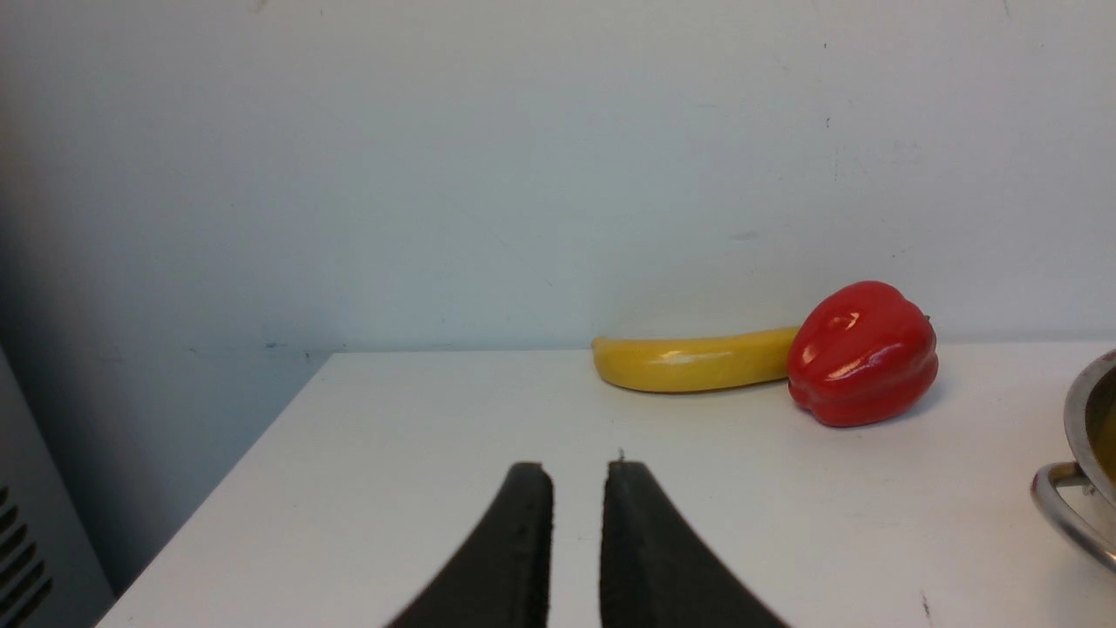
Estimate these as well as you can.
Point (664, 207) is 0.108 metres above the tabletop.
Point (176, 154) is 0.162 metres above the tabletop.
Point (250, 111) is 0.190 metres above the tabletop.
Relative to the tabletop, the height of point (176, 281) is 0.062 metres.
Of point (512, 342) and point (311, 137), point (311, 137) is higher.
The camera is 0.275 metres above the tabletop.
